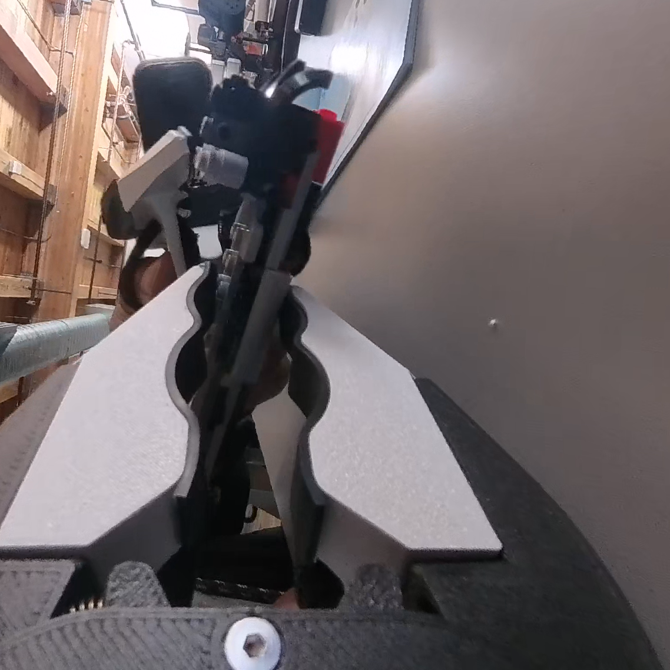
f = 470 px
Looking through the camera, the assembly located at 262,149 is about 113 millimetres away.
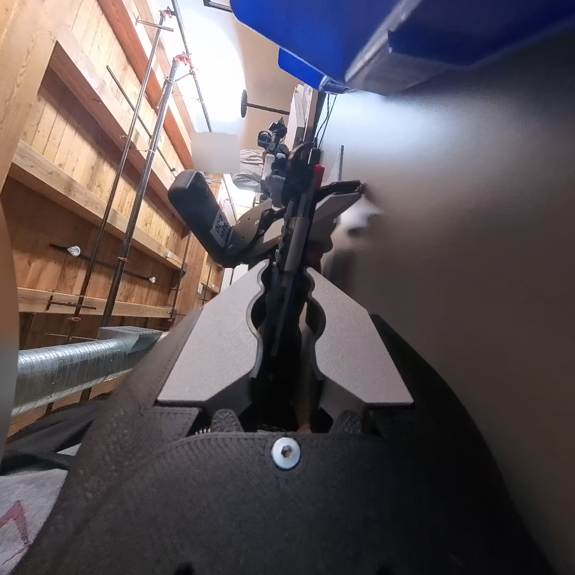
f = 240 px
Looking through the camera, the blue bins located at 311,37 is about 100 millimetres away.
